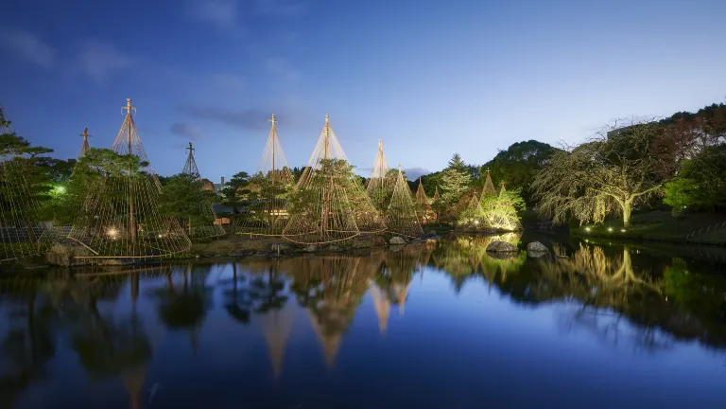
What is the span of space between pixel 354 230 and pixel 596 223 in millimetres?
24887

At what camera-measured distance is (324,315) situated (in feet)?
34.9

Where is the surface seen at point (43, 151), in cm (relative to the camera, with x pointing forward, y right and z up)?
(1916, -1611, 265)

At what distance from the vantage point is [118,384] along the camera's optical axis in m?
6.51

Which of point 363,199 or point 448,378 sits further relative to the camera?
point 363,199

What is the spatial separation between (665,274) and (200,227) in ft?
81.1

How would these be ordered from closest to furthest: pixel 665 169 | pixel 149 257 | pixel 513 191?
pixel 149 257 < pixel 665 169 < pixel 513 191

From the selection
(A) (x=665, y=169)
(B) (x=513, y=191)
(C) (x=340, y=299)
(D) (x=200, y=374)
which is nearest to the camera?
(D) (x=200, y=374)

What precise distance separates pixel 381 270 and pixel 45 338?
1213 cm

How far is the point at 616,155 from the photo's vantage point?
106 ft

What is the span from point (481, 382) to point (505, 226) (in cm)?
3808

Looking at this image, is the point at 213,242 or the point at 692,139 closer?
the point at 213,242

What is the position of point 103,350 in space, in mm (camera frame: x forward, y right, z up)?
(7961, -5446, -3065)

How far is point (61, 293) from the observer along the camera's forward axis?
12336 millimetres

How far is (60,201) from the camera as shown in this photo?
23.0 meters

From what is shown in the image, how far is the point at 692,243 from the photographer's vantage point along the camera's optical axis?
25.7 metres

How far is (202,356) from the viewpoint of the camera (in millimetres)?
7750

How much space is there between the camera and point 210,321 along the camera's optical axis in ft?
32.8

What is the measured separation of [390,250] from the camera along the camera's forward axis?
2505 cm

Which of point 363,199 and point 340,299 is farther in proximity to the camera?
point 363,199

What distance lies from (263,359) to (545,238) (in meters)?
32.6

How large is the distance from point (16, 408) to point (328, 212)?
63.0 ft

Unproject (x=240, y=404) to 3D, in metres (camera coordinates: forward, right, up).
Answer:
(5.89, -1.90, -3.10)
